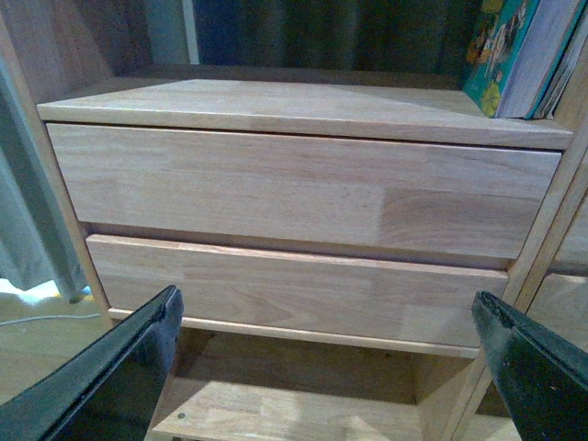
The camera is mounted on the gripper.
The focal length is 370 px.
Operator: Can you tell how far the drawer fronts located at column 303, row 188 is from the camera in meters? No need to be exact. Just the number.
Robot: 0.41
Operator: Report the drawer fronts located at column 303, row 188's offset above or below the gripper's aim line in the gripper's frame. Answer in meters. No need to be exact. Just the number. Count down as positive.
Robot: 0.10
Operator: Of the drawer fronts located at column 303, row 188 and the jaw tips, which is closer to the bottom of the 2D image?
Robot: the jaw tips
